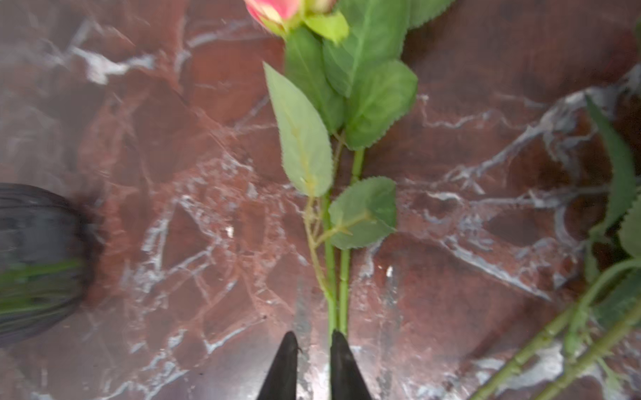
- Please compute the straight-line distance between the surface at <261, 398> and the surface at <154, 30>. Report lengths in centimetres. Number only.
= 22.9
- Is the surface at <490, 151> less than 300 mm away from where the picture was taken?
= yes
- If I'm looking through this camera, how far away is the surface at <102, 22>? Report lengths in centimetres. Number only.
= 18.6
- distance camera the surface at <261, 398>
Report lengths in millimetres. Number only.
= 63
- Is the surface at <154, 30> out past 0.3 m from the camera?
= no
